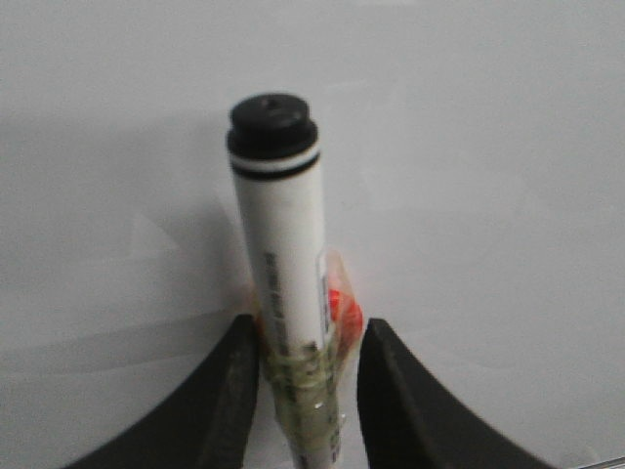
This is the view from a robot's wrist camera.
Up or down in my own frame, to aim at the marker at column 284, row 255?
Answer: In the camera picture, the jaws need to travel toward the marker at column 284, row 255 by going up.
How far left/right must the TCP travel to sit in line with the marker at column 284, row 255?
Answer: The lateral shift required before the jaws line up with the marker at column 284, row 255 is 0.5 centimeters to the left.
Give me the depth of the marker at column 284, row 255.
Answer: Looking through the camera, the marker at column 284, row 255 is about 8.8 centimeters away.
